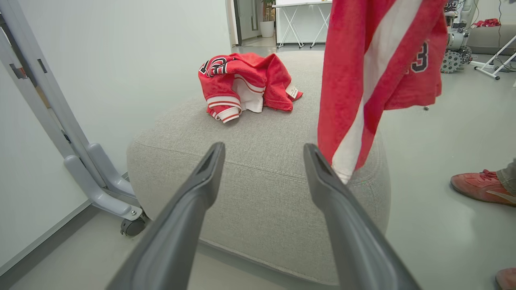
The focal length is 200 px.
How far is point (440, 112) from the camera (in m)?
1.13
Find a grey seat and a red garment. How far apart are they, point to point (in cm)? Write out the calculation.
Grey seat: pixel (264, 224), depth ~ 32.7 cm
Red garment: pixel (244, 79), depth ~ 38.1 cm
Offset across the image ~ 26.1 cm
Depth offset = 38.1 - 32.7 = 5.4 cm
Distance = sqrt(offset across the image**2 + depth offset**2) = sqrt(26.1**2 + 5.4**2) = 26.7 cm
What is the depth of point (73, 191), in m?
0.56
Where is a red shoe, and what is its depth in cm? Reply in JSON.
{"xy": [479, 185], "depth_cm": 58.2}
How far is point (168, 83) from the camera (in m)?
0.84
